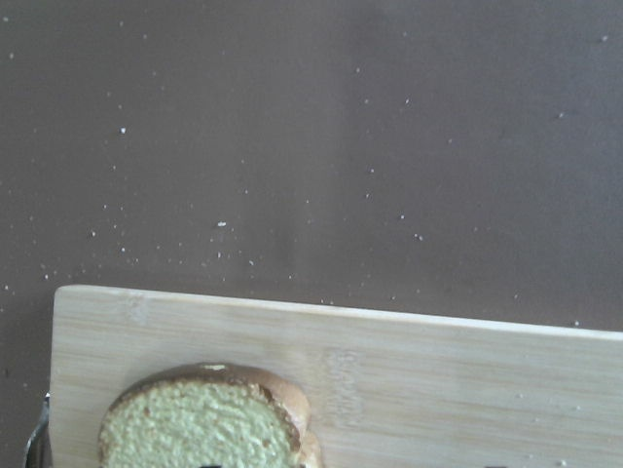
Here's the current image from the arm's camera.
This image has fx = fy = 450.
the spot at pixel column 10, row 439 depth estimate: 27.5 cm
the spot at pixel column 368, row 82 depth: 23.1 cm
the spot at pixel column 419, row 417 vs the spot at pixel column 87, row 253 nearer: the spot at pixel column 419, row 417
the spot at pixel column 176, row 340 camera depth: 23.5 cm
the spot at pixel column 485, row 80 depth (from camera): 22.0 cm
